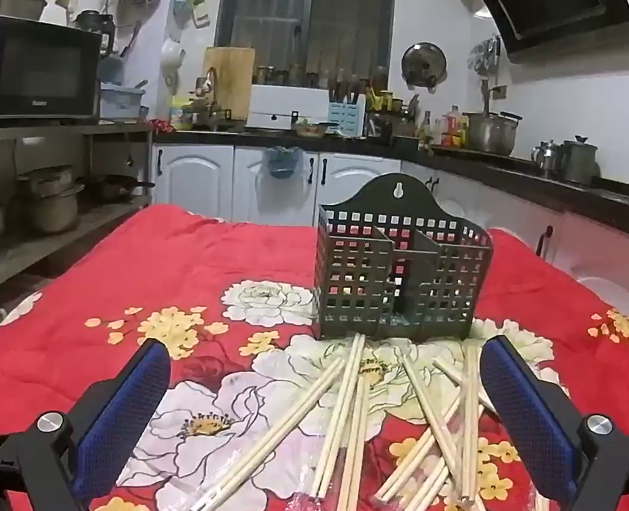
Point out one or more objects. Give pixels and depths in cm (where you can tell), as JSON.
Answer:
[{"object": "red floral tablecloth", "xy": [32, 355], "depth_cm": 26.1}, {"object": "microwave", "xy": [32, 67], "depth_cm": 67.0}, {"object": "dark green lattice utensil holder", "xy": [403, 275]}]

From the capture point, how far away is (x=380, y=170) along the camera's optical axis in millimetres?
1799

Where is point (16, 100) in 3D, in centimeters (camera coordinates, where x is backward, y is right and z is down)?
(-65.9, -74.1, -37.3)

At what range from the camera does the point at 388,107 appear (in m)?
2.137

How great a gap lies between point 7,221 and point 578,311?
148.9cm

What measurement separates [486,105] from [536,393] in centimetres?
150.7

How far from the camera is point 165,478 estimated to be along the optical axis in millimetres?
185

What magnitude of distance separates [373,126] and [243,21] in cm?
114.6

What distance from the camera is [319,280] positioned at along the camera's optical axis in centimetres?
36.9

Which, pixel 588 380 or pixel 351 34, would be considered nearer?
pixel 588 380

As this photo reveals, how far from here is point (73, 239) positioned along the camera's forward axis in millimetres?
1030

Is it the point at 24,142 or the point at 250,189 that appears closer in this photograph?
the point at 24,142

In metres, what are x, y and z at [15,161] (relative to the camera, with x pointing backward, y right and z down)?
(-1.095, -1.163, -0.353)

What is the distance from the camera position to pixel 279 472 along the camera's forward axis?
204 millimetres

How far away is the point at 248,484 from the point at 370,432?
0.095m

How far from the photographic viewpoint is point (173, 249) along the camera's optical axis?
0.547 m

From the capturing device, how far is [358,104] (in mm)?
2196

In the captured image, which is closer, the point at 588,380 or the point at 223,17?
the point at 588,380
